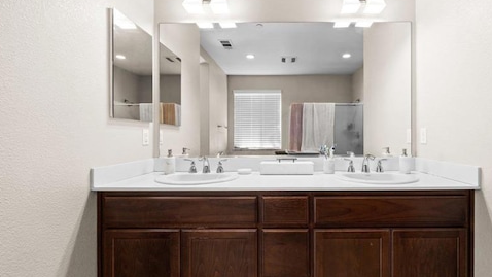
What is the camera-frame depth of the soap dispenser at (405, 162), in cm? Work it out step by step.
Opposite edges: (405, 148), (405, 173)
True size parallel to the image plane ≈ 18.2 cm
Size in the image = 173 − 148 = 25 px
Focal length ≈ 310 px
Depth = focal length × true size ÷ size in the image = 310 × 18.2 ÷ 25 = 225.7 cm
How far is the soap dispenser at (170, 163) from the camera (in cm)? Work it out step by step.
Opposite edges: (170, 148), (168, 174)
True size parallel to the image plane ≈ 18.0 cm
Size in the image = √((170 − 168)² + (174 − 148)²) = 26 px
Depth = focal length × true size ÷ size in the image = 310 × 18.0 ÷ 26 = 214.6 cm
